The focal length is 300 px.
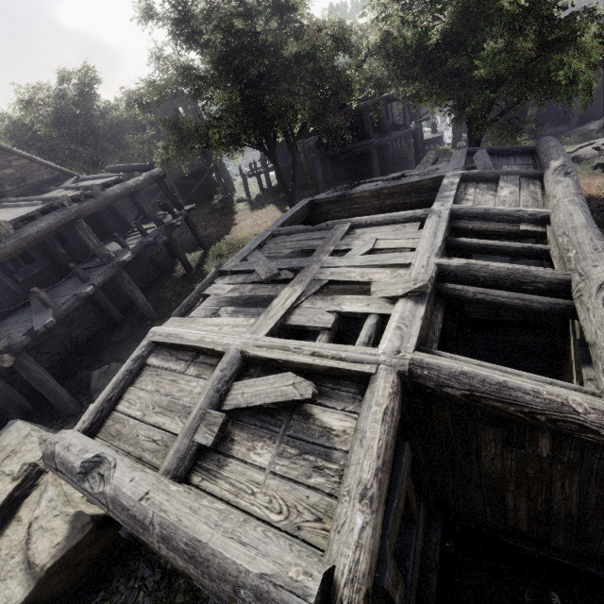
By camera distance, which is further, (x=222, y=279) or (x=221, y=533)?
(x=222, y=279)

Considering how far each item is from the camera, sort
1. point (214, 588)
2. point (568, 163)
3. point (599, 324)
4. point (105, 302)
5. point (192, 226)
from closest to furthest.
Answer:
point (214, 588)
point (599, 324)
point (568, 163)
point (105, 302)
point (192, 226)

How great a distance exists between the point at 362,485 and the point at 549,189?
701 cm

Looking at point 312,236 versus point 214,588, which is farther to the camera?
point 312,236

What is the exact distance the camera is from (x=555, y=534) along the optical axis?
3682 mm

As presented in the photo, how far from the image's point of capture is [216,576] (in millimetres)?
2432

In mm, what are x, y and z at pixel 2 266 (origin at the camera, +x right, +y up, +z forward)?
(-10162, 1200, 10242)

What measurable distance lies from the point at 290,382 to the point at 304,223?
8.32 metres

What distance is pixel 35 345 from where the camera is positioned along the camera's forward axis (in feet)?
34.4

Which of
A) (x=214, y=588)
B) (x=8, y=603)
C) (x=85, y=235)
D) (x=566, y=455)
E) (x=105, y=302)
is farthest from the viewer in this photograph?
(x=105, y=302)

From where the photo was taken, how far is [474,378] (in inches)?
124

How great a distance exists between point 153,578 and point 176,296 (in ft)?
35.7

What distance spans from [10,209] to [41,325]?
466 cm

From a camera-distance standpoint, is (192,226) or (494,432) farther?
(192,226)

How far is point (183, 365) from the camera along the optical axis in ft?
16.4

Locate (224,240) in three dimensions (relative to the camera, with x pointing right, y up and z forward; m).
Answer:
(-5.09, 4.04, 19.75)

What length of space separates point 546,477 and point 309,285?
161 inches

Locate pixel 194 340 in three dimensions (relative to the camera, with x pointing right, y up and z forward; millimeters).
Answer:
(-1805, -644, 5090)

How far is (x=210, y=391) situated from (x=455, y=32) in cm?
1253

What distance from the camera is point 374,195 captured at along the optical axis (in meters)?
9.23

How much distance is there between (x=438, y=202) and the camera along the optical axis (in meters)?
6.70

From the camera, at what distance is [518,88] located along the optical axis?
382 inches

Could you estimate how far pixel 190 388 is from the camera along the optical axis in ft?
15.1
